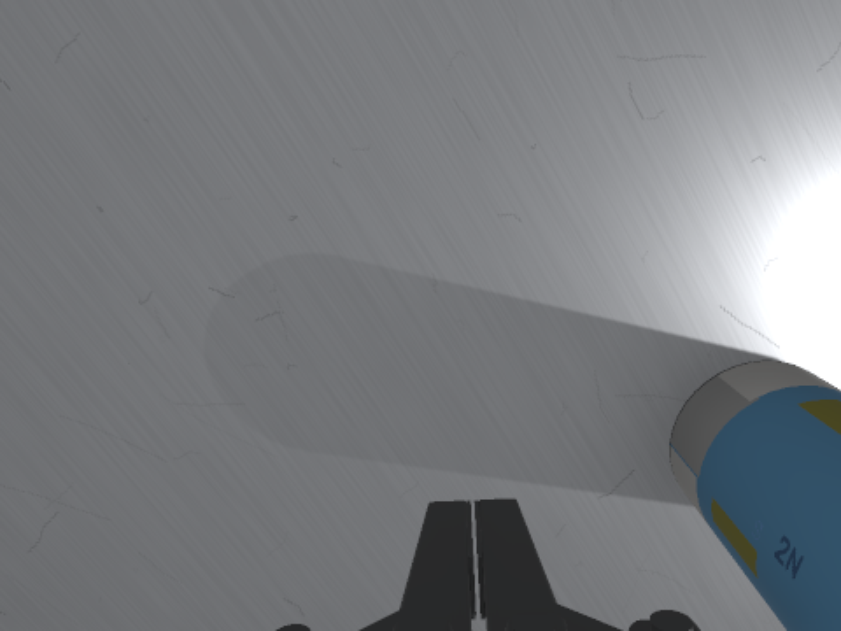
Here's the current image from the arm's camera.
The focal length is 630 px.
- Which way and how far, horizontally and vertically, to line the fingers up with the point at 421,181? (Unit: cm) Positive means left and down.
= (1.6, -7.8)
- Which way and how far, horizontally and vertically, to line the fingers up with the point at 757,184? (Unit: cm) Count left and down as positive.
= (-10.1, -7.7)
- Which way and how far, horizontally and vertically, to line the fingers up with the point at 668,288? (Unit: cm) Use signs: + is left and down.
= (-7.3, -4.1)
